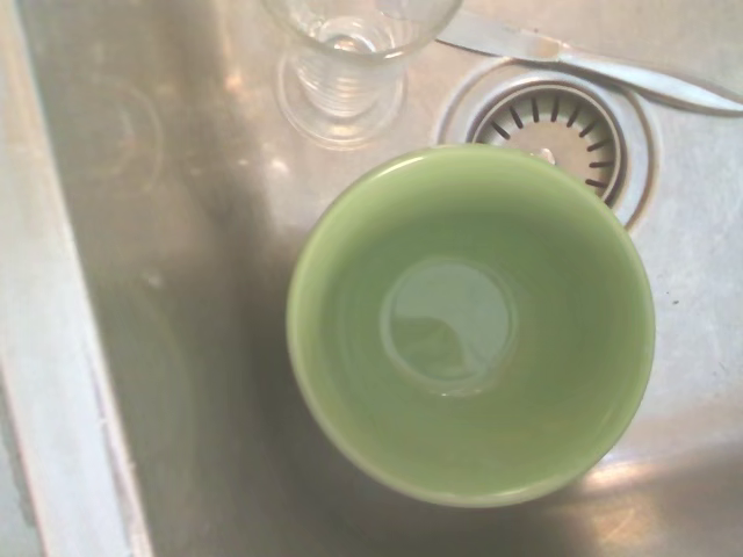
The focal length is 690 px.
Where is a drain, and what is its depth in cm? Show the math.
Position in the image: (586, 128)
Edges: (467, 87), (655, 171)
Apparent size = √((655 − 467)² + (171 − 87)²) = 206 px
Actual size ≈ 11.4 cm
Depth = focal length × actual size ÷ apparent size = 690 × 11.4 ÷ 206 = 38.2 cm
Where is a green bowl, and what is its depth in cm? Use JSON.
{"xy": [470, 319], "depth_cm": 37.9}
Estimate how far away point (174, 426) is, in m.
0.230
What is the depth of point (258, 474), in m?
0.309
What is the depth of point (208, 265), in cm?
31.2
